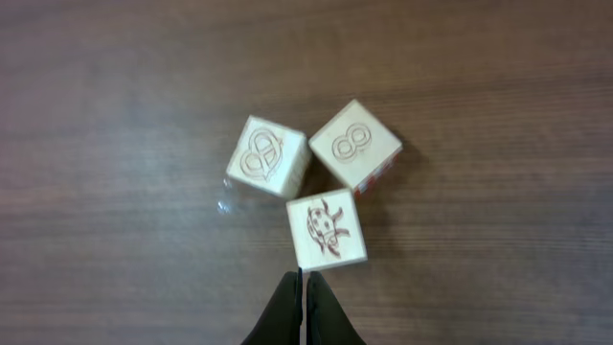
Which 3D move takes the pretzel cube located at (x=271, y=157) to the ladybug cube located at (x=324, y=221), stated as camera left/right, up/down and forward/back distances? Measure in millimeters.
24 right / 28 down / 9 back
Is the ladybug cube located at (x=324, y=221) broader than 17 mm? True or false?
True.
